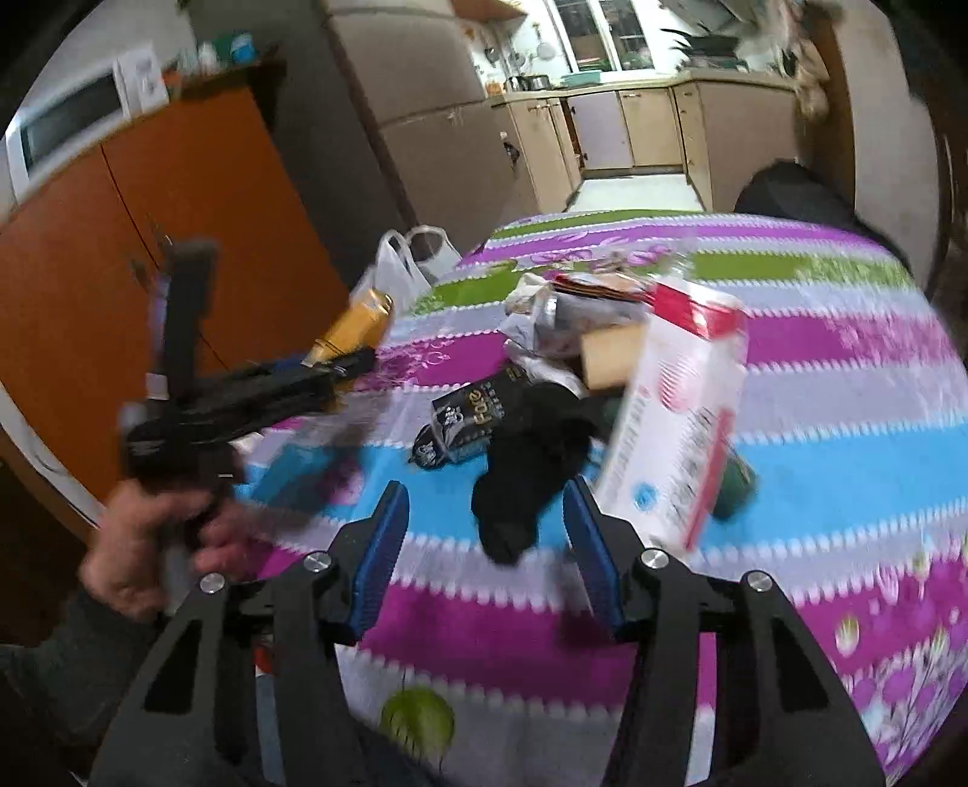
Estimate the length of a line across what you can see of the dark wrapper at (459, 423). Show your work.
Real size ≈ 7.3 cm
Edge pixels: (428, 470), (495, 373)
Size in the image = √((495 - 428)² + (470 - 373)²) = 118 px
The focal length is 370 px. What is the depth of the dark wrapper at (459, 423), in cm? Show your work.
Depth = focal length × real size / size in the image = 370 × 7.3 / 118 = 22.9 cm
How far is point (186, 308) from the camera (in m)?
0.123
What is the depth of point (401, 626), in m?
0.154
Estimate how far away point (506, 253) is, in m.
0.425
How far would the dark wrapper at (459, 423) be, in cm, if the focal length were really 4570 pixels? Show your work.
Depth = focal length × real size / size in the image = 4570 × 7.3 / 118 = 282.7 cm
